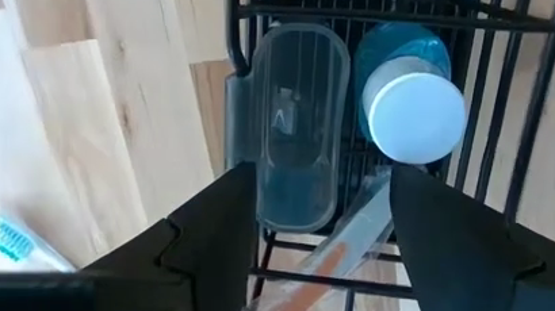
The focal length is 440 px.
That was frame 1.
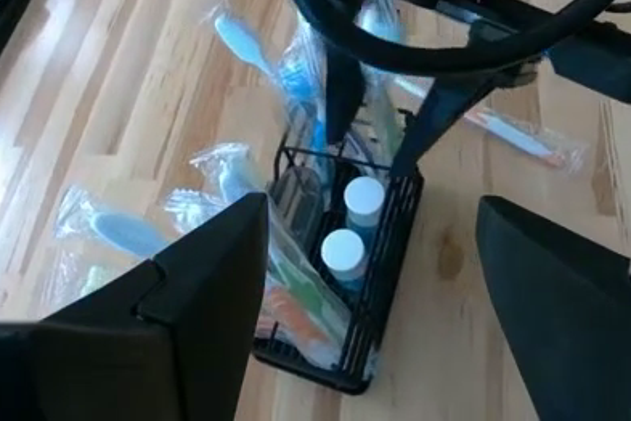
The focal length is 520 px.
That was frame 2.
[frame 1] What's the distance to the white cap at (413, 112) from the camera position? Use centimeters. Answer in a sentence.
The white cap at (413, 112) sits about 9.9 cm away.

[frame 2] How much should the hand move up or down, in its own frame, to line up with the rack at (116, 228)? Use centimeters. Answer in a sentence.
The rack at (116, 228) is 5.4 cm down.

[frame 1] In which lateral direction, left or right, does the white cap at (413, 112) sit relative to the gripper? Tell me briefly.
Right, that's it.

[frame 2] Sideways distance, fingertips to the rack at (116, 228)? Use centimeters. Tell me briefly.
Best guess: 9.7 cm left.

